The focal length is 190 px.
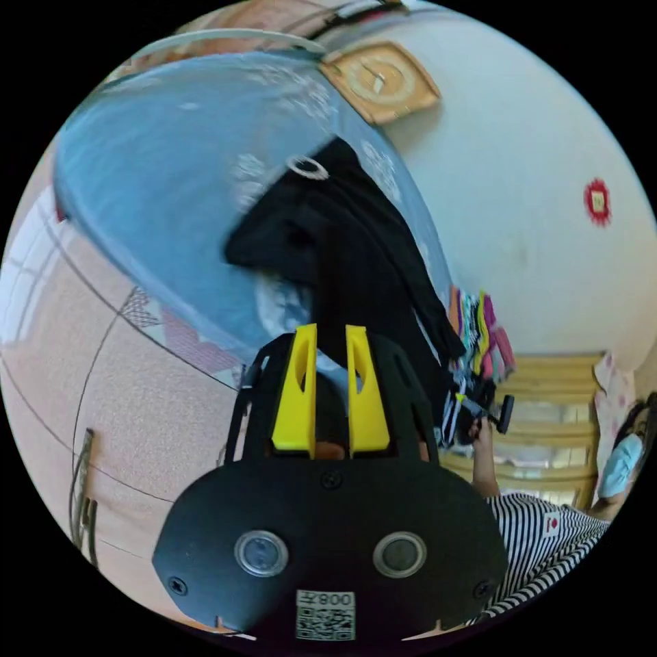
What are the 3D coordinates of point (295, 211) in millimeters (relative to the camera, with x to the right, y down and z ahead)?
(-56, -200, 275)

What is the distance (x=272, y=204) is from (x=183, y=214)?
135 millimetres

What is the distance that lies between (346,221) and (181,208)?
0.30 meters

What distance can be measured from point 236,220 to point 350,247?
0.22m

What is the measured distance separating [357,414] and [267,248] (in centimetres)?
24.4

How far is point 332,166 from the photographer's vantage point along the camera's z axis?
33.8cm

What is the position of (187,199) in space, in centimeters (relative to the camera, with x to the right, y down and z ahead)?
(-18.9, -17.9, 17.4)

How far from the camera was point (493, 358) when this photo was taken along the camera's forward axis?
44.61 inches

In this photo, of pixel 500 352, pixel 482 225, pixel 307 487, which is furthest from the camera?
pixel 500 352

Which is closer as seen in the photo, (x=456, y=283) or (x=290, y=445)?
(x=290, y=445)

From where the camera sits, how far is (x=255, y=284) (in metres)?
0.25

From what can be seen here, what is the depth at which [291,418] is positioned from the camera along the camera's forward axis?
69 millimetres

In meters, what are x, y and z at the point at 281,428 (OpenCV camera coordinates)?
(-0.018, 0.035, 0.066)

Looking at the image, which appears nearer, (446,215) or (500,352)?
(446,215)

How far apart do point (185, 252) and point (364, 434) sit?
265 millimetres

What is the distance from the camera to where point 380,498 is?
1.63 inches

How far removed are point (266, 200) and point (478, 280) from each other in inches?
53.61

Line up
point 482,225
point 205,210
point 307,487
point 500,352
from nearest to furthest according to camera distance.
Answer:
point 307,487 < point 205,210 < point 482,225 < point 500,352

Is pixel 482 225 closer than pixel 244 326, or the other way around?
pixel 244 326

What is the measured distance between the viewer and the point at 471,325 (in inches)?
36.69

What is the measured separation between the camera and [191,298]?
0.656 feet

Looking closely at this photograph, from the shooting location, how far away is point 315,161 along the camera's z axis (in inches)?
11.89

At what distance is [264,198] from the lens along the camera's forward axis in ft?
0.81
